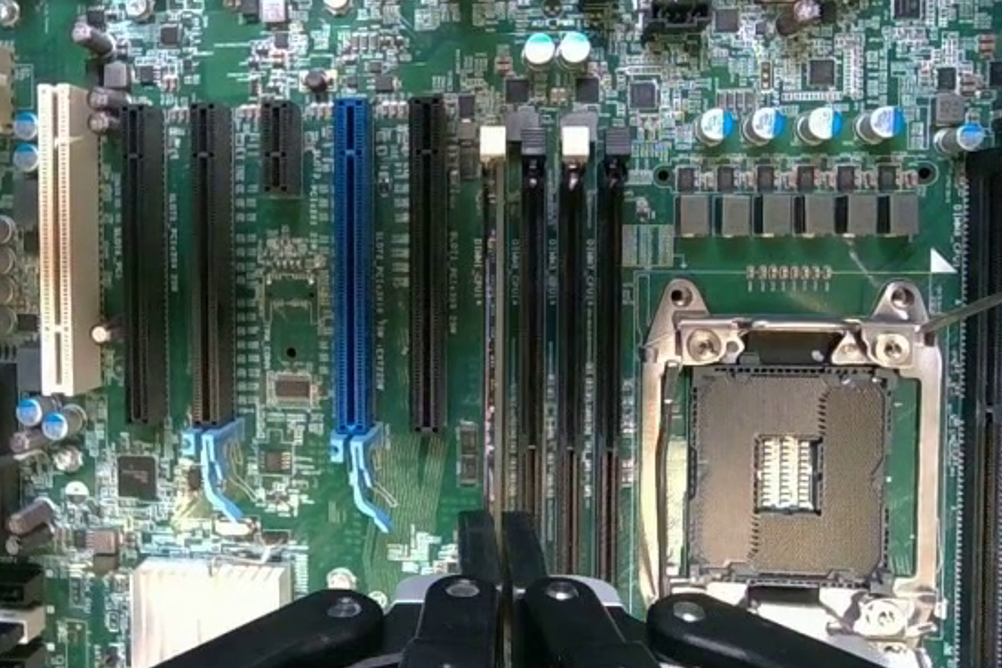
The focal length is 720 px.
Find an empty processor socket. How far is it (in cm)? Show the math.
Position in the image: (787, 462)
Edges: (785, 583), (790, 368)
Span in pixels = sqrt((790 - 785)**2 + (583 - 368)**2) = 215 px
Real span ~ 5.8 cm
Distance = focal length * real span / span in pixels = 720 * 5.8 / 215 = 19.4 cm
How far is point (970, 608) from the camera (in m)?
0.186
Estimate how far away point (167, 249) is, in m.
0.207
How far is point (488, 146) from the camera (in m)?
0.181
